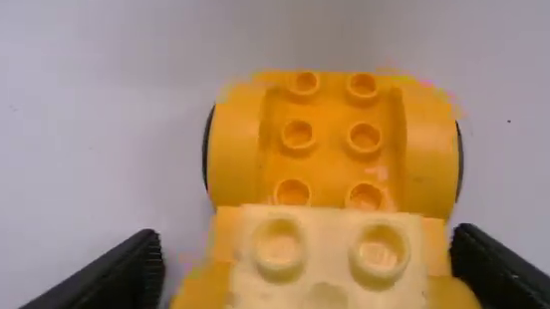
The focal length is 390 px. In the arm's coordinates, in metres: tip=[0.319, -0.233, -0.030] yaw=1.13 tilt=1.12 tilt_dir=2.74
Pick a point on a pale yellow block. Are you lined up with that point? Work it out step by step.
Pale yellow block: at (325, 278)
Going straight down, the gripper lands at: (306, 248)
Offset right in the image ~ 0.005 m
Offset up in the image ~ -0.015 m
Image right, in the arm's axes = (cos(yaw), sin(yaw)) = (cos(1.13), sin(1.13)) = (0.427, 0.904)
Image up, in the arm's axes = (-sin(yaw), cos(yaw)) = (-0.904, 0.427)
Move = offset right * image right + offset up * image up = 0.005 * (0.427, 0.904) + (-0.015) * (-0.904, 0.427) = (0.016, -0.002) m
Target = tip + move = (0.319, -0.233) + (0.016, -0.002) = (0.335, -0.235) m
Distance to move = sqrt(0.016**2 + (-0.002)**2) = 0.016 m
Lined up (within 0.02 m)? 0.016 < 0.02, so yes
